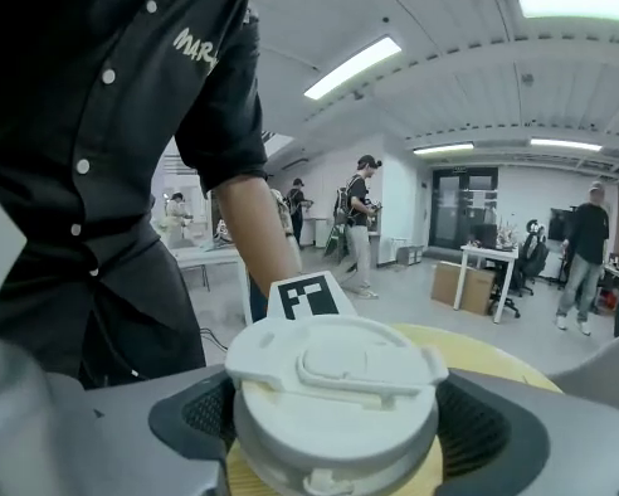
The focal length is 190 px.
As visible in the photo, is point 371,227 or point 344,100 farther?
point 371,227

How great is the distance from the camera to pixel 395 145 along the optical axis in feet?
12.54

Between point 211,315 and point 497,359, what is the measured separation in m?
2.52

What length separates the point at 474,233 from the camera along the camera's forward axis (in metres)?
1.82

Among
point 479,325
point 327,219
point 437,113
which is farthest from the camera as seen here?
point 327,219

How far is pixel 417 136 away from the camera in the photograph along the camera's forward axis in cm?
358.5

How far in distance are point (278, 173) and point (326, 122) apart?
12.780 feet

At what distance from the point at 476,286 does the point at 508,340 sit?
728 millimetres

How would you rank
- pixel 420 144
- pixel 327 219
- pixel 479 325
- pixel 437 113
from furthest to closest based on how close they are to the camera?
pixel 327 219 → pixel 420 144 → pixel 437 113 → pixel 479 325

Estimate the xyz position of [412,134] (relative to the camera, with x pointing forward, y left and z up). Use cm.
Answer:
(353.3, -211.8, 255.2)

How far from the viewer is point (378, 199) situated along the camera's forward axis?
12.567ft

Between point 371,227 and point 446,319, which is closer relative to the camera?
point 446,319

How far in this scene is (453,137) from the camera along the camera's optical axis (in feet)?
9.82

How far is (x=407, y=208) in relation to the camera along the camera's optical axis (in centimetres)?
432.3

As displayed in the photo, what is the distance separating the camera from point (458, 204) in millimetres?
4391

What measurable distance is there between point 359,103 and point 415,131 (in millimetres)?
1684

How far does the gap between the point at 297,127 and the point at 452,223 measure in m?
4.75

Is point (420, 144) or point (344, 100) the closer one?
point (344, 100)

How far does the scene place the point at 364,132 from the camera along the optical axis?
3807 millimetres

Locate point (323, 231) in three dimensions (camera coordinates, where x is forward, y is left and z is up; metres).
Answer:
(5.160, -0.383, 0.463)

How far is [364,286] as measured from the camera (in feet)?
8.78

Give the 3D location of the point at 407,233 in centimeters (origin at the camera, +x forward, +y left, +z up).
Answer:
(444.0, -244.0, 41.5)

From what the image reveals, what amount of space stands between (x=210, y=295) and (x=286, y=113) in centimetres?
332.7
